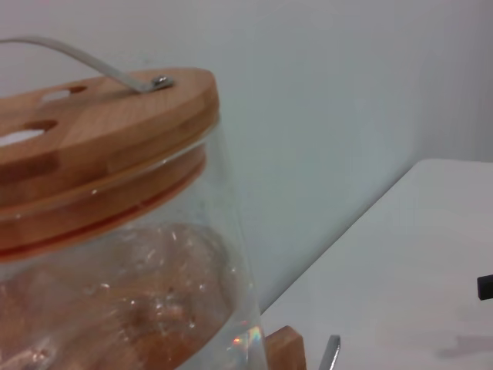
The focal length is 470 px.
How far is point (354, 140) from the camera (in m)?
0.67
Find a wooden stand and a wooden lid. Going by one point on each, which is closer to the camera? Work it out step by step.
Wooden stand: at (285, 347), depth ≈ 29.6 cm
Wooden lid: at (106, 131), depth ≈ 15.0 cm
Comparison: 15.0 < 29.6
Closer: wooden lid
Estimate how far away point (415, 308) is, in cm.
50.6
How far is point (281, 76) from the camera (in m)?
0.52
